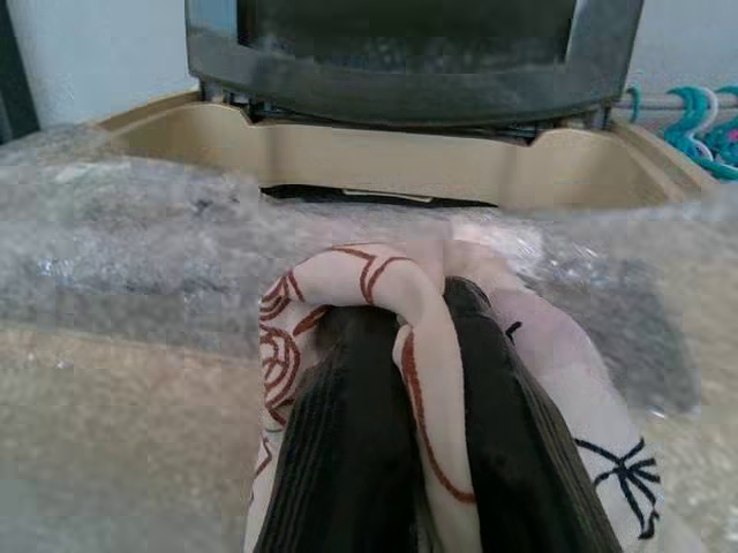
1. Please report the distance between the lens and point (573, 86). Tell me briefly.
It's roughly 0.440 m from the lens.
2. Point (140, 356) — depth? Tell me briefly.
Close to 0.172 m.
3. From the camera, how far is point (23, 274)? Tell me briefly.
Point (23, 274) sits about 0.184 m away.
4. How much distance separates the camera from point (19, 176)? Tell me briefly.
Estimated at 0.228 m.
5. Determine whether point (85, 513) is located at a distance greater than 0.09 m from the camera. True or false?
True.
